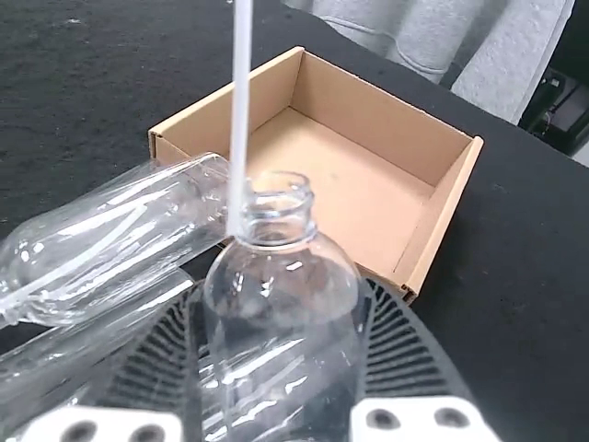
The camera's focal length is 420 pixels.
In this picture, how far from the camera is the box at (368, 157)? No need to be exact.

about 0.35 m

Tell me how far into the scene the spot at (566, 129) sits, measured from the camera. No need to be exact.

about 1.62 m

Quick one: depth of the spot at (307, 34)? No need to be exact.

about 0.47 m

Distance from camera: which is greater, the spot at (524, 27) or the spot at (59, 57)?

the spot at (524, 27)

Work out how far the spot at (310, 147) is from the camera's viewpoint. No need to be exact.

about 0.34 m

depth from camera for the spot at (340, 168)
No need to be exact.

about 0.33 m

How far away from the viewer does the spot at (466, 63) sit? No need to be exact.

about 0.68 m

